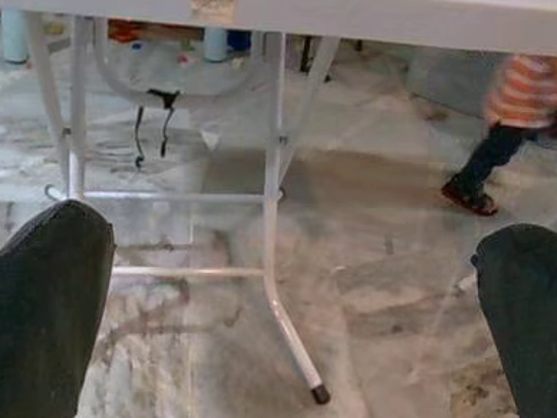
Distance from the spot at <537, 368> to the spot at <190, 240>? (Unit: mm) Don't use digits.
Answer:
one thousand two hundred six millimetres
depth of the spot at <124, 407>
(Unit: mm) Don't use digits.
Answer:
nine hundred thirty-five millimetres
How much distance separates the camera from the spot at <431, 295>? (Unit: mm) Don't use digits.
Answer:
one thousand two hundred fifty-one millimetres
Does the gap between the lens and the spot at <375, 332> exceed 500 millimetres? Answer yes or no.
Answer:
yes
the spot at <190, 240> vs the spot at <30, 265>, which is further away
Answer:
the spot at <190, 240>
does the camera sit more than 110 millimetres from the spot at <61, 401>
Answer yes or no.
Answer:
no
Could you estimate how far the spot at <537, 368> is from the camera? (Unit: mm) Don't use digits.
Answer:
eighty-six millimetres
